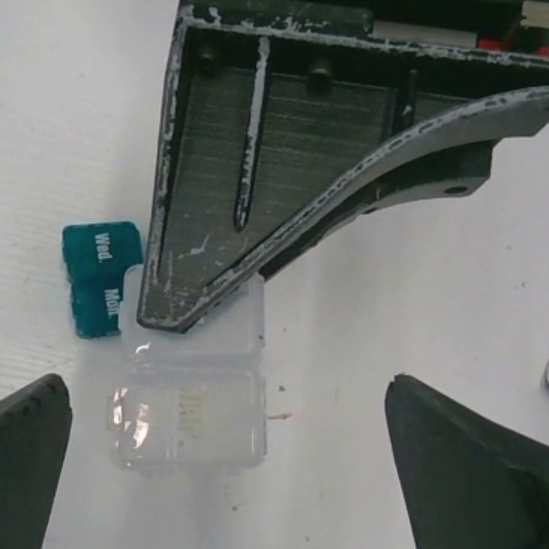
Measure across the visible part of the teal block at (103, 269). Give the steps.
Physical size ≈ 5.8 cm
Endpoints: (99, 224), (110, 334)
Size in the image = √((110 - 99)² + (334 - 224)²) = 111 px
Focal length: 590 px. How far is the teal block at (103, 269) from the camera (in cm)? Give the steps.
Depth = focal length · physical size / size in the image = 590 · 5.8 / 111 = 30.8 cm
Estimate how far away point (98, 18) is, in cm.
34.9
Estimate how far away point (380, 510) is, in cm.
35.0
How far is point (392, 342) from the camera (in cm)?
37.5
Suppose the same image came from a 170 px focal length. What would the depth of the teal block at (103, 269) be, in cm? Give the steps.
Depth = focal length · physical size / size in the image = 170 · 5.8 / 111 = 8.9 cm
